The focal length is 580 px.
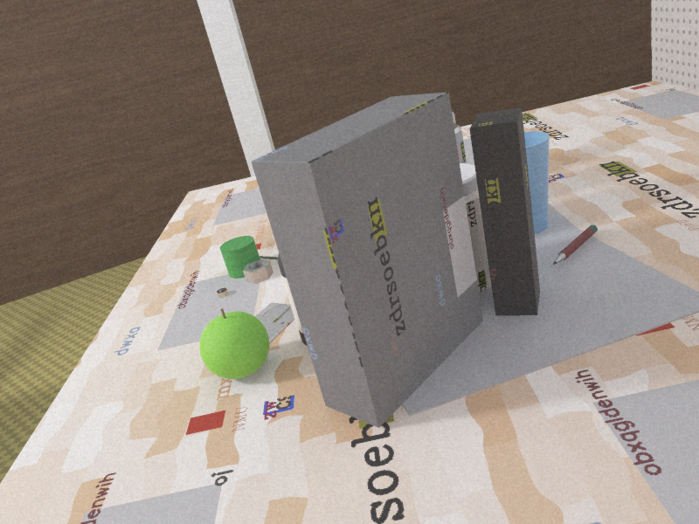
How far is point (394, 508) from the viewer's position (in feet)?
1.26

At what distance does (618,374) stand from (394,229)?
8.16 inches

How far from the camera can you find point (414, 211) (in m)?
0.45

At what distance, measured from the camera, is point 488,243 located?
1.721ft

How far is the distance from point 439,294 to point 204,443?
0.767 ft

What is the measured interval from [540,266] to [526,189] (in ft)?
0.47

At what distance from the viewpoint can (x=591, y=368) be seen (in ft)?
1.52

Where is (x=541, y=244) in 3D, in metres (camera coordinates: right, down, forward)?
(0.219, -0.019, 0.668)

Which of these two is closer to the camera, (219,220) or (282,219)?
(282,219)

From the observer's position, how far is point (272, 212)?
415 mm

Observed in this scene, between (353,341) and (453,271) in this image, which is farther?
(453,271)

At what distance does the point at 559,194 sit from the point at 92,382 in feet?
2.04

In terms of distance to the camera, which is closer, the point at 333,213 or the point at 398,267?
the point at 333,213

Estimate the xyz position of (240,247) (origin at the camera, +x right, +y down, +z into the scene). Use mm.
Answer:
(-143, -19, 766)

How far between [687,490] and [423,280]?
224 millimetres

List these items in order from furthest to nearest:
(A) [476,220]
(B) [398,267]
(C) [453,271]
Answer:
(A) [476,220], (C) [453,271], (B) [398,267]

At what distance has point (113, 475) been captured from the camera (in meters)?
0.48

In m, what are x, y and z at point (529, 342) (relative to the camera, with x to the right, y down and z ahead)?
(0.157, 0.070, 0.509)

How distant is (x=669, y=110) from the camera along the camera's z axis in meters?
1.01

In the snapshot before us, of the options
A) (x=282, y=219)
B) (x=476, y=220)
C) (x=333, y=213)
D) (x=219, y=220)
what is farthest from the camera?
(x=219, y=220)

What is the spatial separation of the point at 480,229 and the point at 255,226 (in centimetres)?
47.6

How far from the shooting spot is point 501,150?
0.48m

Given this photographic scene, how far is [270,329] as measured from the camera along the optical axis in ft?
2.08
